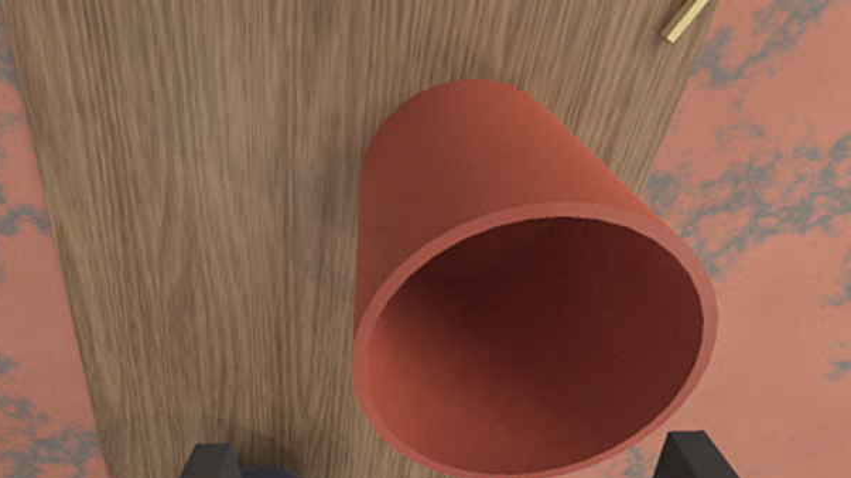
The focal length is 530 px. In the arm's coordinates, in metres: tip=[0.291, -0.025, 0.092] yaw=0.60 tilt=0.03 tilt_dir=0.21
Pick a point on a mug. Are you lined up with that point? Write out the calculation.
Mug: at (519, 300)
Spot straight below the gripper: (413, 229)
Error right in the picture ≈ 0.037 m
Error up in the picture ≈ -0.019 m
Picture right, in the arm's axes = (cos(yaw), sin(yaw)) = (cos(0.60), sin(0.60)) = (0.825, 0.565)
Picture up, in the arm's axes = (-sin(yaw), cos(yaw)) = (-0.565, 0.825)
Move = error right × picture right + error up × picture up = 0.037 × (0.825, 0.565) + (-0.019) × (-0.565, 0.825) = (0.041, 0.005) m
Target = tip + move = (0.291, -0.025) + (0.041, 0.005) = (0.332, -0.020) m
Length of the move = √(0.041² + 0.005²) = 0.041 m
Lined up (within 0.02 m)? 0.041 ≥ 0.02, so no
